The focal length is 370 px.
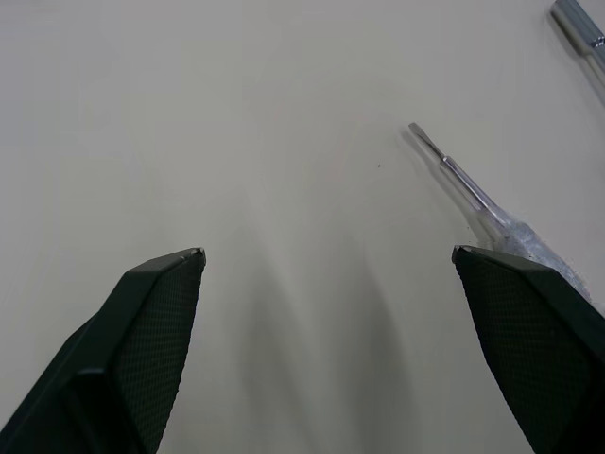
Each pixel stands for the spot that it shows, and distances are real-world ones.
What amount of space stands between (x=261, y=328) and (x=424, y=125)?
0.371ft

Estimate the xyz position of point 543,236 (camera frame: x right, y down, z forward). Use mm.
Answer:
(94, 3, 137)

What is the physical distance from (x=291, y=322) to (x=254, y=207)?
0.164ft

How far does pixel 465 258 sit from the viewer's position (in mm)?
96

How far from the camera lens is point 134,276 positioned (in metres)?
0.072

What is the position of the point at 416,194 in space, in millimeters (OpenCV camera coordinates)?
(50, -14, 153)

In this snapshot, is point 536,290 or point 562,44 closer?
point 536,290

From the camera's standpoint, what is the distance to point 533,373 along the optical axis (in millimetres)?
68

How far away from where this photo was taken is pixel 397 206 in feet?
0.497

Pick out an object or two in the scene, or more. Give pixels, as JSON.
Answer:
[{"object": "clear-handled screwdriver", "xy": [463, 184]}]

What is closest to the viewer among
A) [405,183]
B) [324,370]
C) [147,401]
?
[147,401]

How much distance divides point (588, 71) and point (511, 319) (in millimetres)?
164

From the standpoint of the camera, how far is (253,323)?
0.137m

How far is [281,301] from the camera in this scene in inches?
5.50

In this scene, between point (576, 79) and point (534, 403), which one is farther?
point (576, 79)

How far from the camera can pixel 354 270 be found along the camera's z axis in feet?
0.466

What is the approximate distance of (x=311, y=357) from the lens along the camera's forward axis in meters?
0.131
